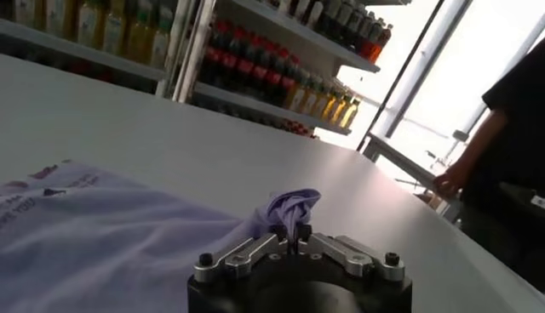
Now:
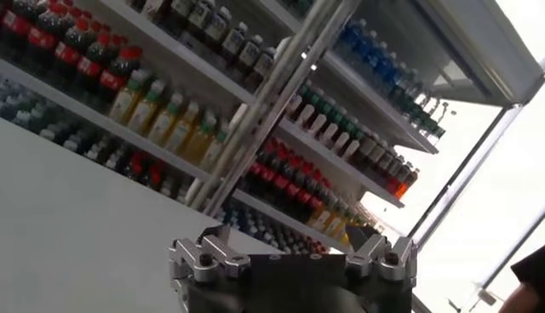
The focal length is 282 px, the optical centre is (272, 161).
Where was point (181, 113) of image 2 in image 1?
[107, 2]
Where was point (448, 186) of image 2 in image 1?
[423, 37]
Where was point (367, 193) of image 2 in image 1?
[342, 67]
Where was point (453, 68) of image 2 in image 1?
out of view
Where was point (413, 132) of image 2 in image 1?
out of view
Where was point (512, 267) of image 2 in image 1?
[483, 97]
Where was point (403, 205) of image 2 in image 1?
[378, 69]
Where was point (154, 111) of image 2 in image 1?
[73, 6]
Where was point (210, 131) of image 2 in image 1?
[150, 20]
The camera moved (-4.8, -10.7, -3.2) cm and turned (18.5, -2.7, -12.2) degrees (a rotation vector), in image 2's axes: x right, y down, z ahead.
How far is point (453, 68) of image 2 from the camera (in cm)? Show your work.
In image 1: out of view, so can't triangulate
Depth: about 143.2 cm
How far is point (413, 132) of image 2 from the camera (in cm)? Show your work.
In image 1: out of view, so can't triangulate
Depth: about 142.3 cm
